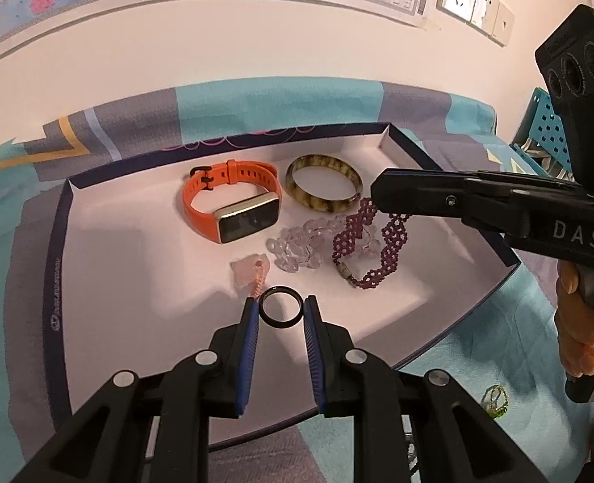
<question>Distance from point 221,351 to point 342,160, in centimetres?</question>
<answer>Close to 20.3 cm.</answer>
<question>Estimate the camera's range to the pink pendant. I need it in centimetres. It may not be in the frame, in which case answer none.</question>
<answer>15.6 cm, roughly.</answer>
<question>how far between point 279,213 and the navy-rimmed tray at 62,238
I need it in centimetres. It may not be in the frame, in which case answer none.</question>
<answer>My estimate is 15.0 cm.</answer>
